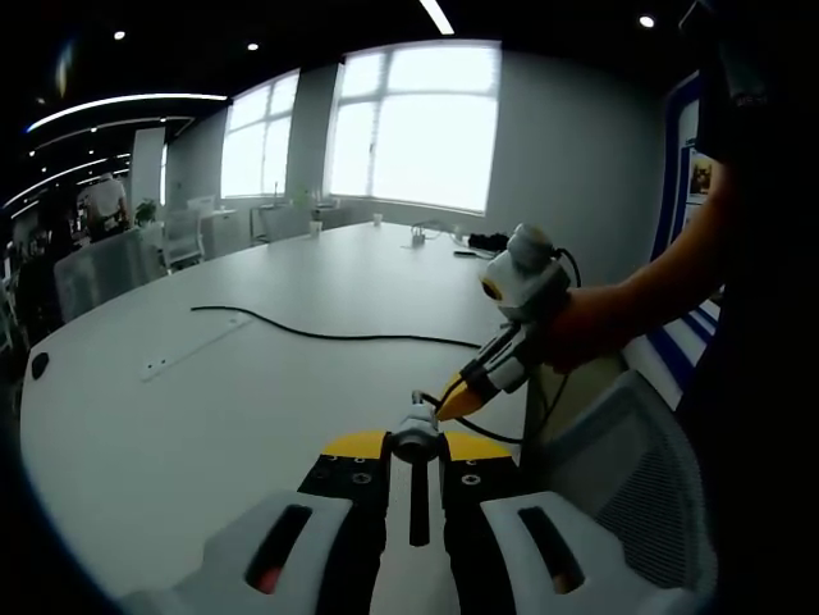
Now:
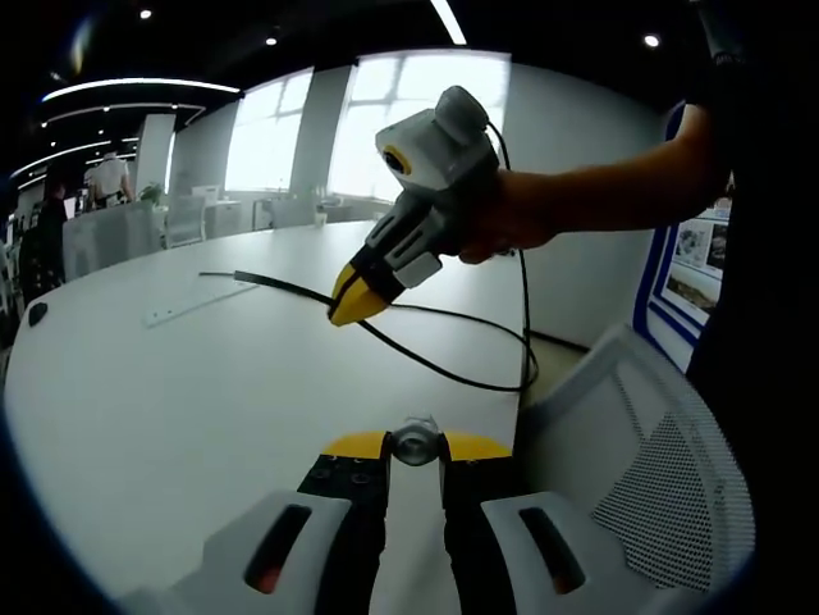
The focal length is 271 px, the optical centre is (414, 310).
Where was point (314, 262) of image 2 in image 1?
[312, 280]
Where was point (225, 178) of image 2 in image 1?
[221, 186]
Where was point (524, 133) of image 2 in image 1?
[520, 122]
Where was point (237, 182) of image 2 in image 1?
[232, 189]
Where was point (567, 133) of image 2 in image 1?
[564, 120]
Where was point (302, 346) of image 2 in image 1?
[299, 397]
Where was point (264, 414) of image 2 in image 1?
[268, 480]
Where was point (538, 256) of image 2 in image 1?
hidden
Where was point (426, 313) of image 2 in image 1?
[427, 340]
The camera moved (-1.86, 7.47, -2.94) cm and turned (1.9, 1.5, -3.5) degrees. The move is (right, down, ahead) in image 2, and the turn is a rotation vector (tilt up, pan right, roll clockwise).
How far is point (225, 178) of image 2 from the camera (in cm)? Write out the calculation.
In image 1: (221, 186)
Lens distortion: too large to triangulate
Estimated depth ≈ 358.2 cm
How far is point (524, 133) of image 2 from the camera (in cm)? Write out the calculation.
In image 1: (520, 122)
Lens distortion: too large to triangulate
Estimated depth ≈ 191.4 cm
